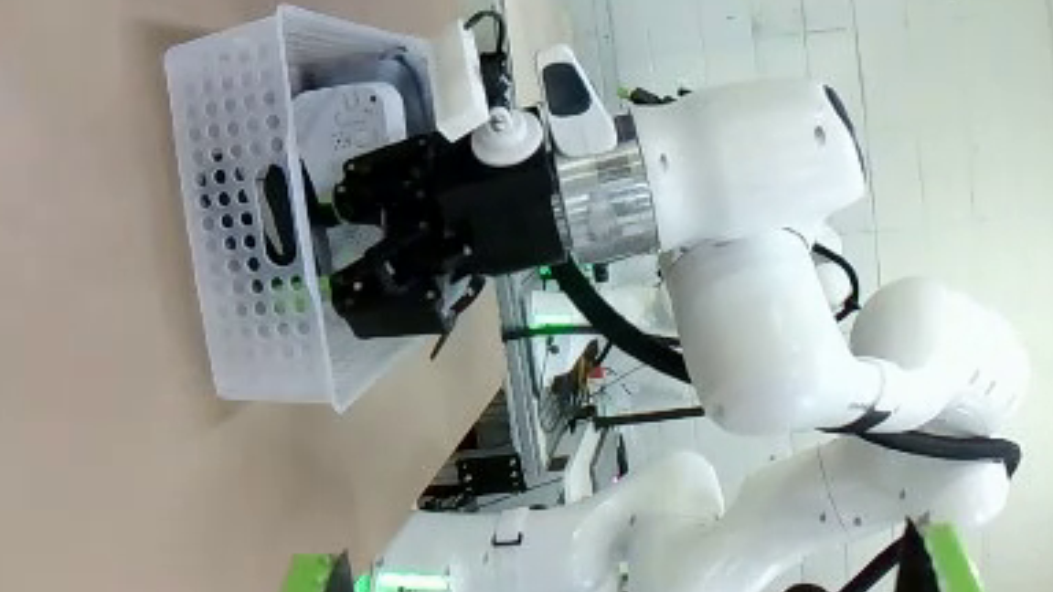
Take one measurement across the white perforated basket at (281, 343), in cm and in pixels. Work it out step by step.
Actual size ≈ 21.3 cm
Edges: (289, 400), (297, 8)
Size in the image = √((297 − 289)² + (400 − 8)²) = 392 px
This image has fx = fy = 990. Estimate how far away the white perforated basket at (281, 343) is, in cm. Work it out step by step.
Depth = focal length × actual size ÷ size in the image = 990 × 21.3 ÷ 392 = 53.8 cm
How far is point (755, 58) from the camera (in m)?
3.98
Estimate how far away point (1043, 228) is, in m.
3.75
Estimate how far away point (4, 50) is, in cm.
36.4
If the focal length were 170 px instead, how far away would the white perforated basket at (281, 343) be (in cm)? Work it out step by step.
Depth = focal length × actual size ÷ size in the image = 170 × 21.3 ÷ 392 = 9.2 cm
